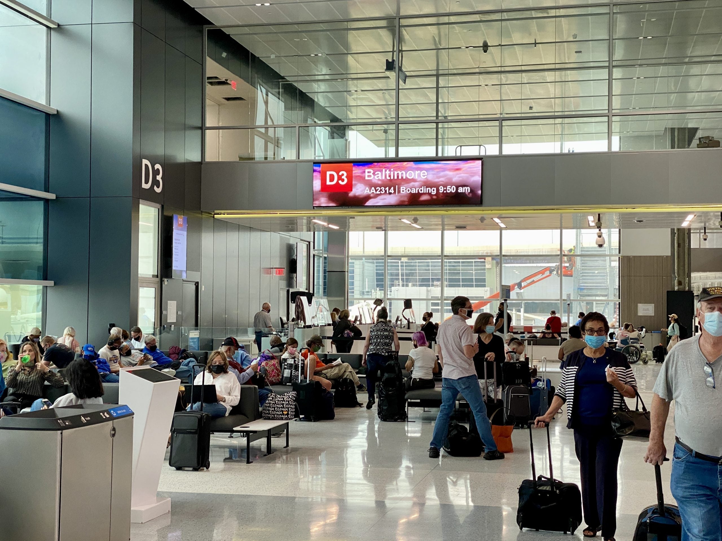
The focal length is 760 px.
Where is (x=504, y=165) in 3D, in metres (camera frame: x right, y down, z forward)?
(2.92, -2.14, 15.45)

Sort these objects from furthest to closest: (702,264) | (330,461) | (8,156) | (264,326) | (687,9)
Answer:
(702,264) > (264,326) > (687,9) > (8,156) > (330,461)

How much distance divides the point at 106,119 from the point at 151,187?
4.99 ft

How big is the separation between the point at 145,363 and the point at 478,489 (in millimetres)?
6350

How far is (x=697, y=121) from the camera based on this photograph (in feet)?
49.4

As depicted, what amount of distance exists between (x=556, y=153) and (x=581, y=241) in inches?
557

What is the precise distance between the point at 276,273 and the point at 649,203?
1114 centimetres

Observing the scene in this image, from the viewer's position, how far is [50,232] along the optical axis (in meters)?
14.3

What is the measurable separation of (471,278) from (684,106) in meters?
14.6

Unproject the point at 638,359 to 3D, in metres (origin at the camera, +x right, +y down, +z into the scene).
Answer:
(8.23, 2.65, 22.55)

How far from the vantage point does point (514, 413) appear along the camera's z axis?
7.86 meters

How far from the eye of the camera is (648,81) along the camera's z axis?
15977 mm

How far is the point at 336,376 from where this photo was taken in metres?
12.4

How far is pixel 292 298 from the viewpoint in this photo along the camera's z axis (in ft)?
76.5

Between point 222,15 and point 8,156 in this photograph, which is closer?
point 8,156

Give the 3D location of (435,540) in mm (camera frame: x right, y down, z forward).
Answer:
(504, 1830, 5152)

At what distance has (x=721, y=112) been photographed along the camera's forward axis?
49.4ft

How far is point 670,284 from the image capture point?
29.0 meters

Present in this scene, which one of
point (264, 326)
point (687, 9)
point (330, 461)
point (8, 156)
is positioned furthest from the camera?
point (264, 326)

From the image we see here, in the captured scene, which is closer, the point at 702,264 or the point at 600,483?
the point at 600,483

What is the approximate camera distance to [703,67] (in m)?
15.8

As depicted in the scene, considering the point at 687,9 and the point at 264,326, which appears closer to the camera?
the point at 687,9

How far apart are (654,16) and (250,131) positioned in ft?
29.7
